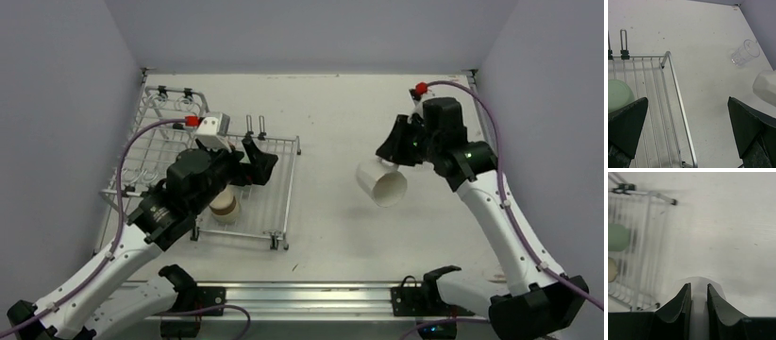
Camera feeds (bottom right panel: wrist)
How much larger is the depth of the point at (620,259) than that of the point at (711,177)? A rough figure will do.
6 inches

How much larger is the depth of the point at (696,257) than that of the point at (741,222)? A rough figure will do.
2 inches

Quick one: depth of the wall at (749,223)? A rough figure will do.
13 inches

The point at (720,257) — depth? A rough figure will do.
15 inches

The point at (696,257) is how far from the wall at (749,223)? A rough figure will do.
6 inches

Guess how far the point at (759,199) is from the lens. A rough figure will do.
13 inches

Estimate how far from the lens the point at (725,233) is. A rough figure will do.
14 inches

